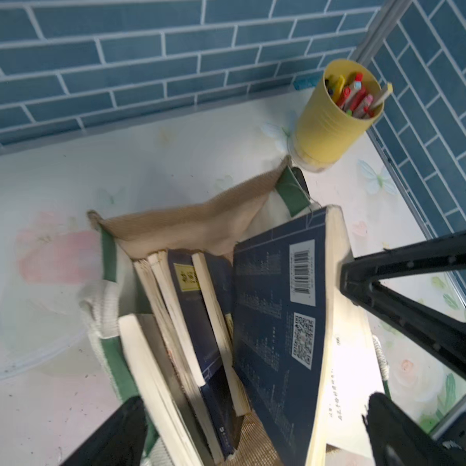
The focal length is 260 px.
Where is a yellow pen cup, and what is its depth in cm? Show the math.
Pixel: (331, 120)
Endpoints: (308, 102), (362, 133)
Size in the image = √((362 − 308)² + (133 − 102)²) = 62 px
Real size ≈ 10.5 cm
Distance from the camera = focal length × real size ÷ size in the image = 260 × 10.5 ÷ 62 = 44.0 cm
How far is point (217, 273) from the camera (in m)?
0.346
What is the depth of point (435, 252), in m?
0.110
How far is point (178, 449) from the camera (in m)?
0.190
